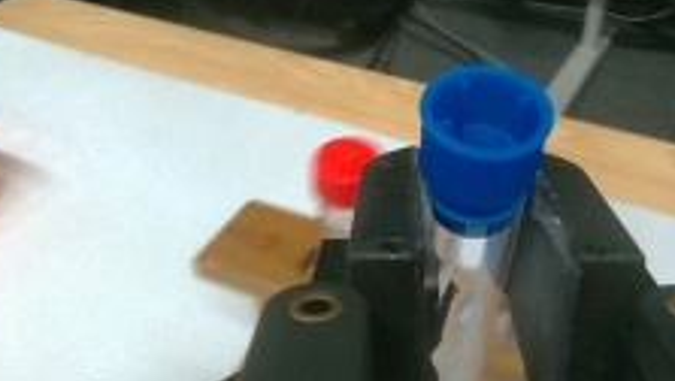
Tell me how far into the scene the blue-capped tube at 485,219 sits, measured from the camera. No need to be exact. Tell me briefly.
Answer:
8 centimetres from the camera.
I want to know how far point 603,319 is from the camera. No need to be exact. Tell me briefly.
Answer:
Maybe 7 centimetres.
Is distance camera to point 107,249 smaller than 60 centimetres? True or false?
Answer:
True.
Determine whether point 325,331 or point 567,101 is closer to the camera. Tell me briefly.
Answer:
That's point 325,331.
If I'm looking through this camera, how far away is point 631,334? No need to be exact. Tell me briefly.
Answer:
The depth is 7 centimetres.
Given point 549,22 and point 134,309, return the one farther from the camera. Tell me briefly.
Answer:
Point 549,22 sits farther back.
